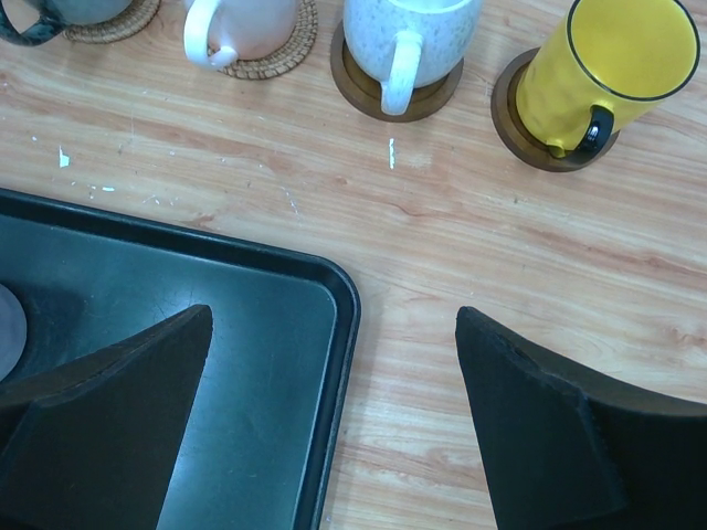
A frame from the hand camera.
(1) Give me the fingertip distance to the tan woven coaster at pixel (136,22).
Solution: ~33 cm
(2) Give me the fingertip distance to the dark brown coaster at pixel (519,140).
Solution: ~27 cm
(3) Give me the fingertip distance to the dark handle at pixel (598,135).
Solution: ~22 cm
